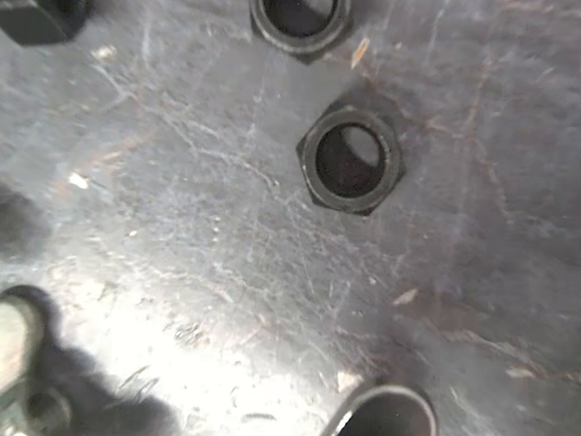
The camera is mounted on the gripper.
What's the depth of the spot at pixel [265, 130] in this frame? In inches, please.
4.8in
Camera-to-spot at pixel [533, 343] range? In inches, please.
4.9in
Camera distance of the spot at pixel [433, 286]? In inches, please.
4.9in
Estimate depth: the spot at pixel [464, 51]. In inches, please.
4.4in
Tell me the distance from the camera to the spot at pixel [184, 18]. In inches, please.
4.6in
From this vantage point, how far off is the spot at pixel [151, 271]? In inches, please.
5.1in
